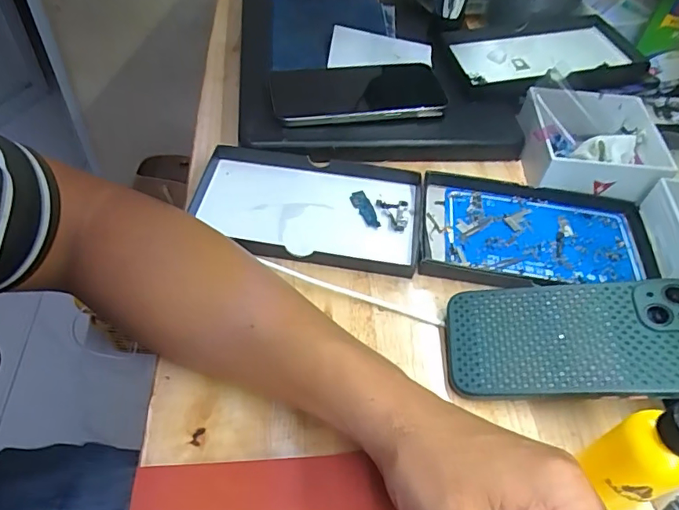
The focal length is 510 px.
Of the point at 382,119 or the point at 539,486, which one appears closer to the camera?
the point at 539,486

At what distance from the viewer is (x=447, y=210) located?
0.420 metres

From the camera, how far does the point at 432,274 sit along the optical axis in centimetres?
37.7

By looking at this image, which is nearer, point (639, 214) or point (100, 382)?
point (639, 214)

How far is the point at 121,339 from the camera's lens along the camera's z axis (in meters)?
1.094

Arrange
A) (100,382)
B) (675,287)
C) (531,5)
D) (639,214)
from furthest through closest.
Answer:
(100,382), (531,5), (639,214), (675,287)

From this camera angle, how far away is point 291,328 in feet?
0.868

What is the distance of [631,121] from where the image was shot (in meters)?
0.490

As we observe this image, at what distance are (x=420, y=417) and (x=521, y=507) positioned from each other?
5.5 cm

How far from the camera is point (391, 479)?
225 mm

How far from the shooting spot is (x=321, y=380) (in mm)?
255

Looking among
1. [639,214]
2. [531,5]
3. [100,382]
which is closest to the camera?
[639,214]

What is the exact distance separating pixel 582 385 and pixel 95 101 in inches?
44.47

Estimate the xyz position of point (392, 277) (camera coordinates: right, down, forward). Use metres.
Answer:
(0.038, 0.017, 0.376)

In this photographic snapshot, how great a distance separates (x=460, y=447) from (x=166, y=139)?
3.489 feet

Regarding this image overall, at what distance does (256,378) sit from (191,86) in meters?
0.861

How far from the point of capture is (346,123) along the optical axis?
1.517 feet

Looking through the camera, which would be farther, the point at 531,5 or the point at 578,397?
the point at 531,5

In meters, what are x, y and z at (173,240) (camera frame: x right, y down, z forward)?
(-0.099, -0.009, 0.302)

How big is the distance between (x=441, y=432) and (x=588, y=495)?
6.1cm

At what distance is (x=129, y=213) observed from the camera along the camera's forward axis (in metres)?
0.314

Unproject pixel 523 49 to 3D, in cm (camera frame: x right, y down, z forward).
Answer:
(19.1, -21.2, 54.0)

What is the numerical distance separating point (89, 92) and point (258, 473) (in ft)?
3.487
